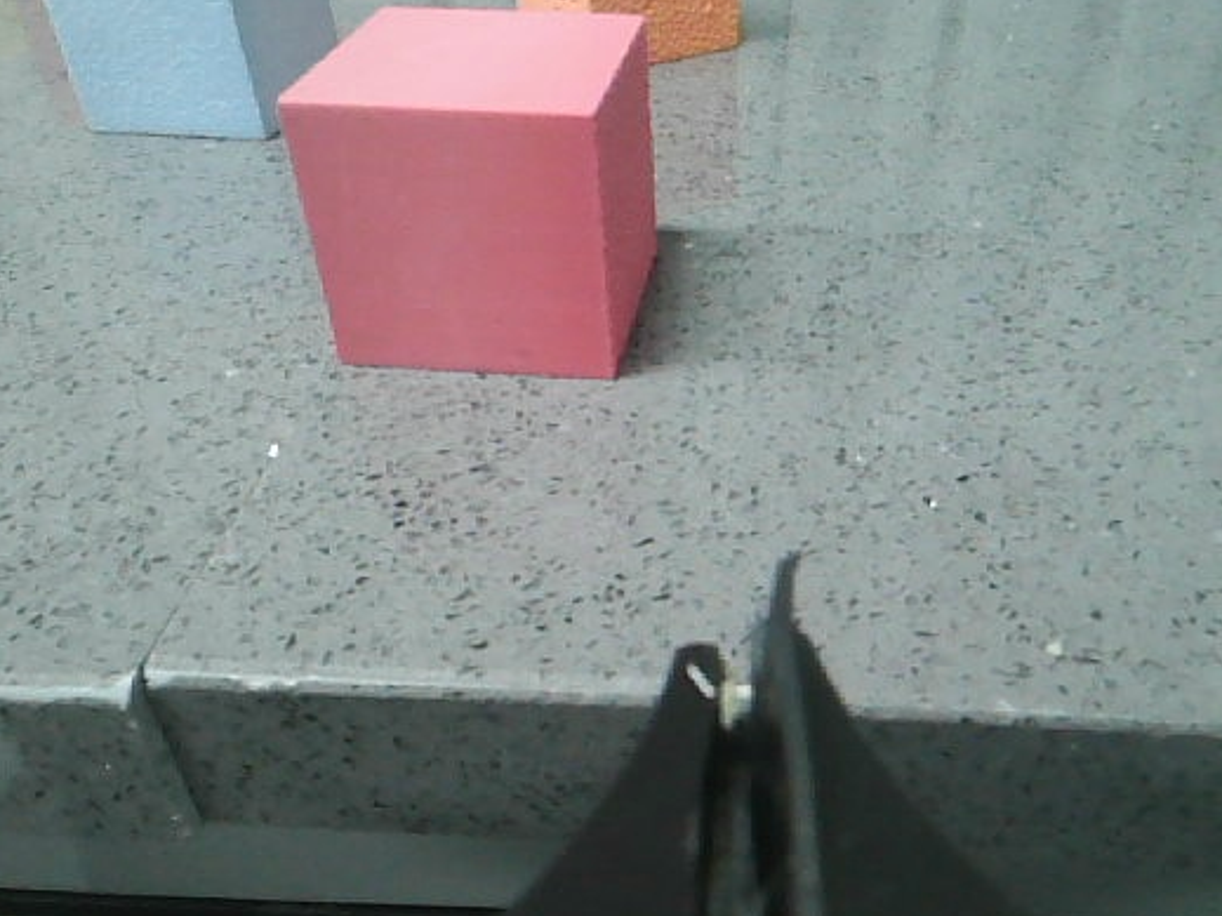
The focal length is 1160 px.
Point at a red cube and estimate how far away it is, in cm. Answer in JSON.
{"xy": [474, 189], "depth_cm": 22.8}
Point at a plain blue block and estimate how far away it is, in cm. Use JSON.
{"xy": [173, 5], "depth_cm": 34.2}
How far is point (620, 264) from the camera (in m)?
0.251
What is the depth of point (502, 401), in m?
0.245
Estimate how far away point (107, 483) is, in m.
0.224
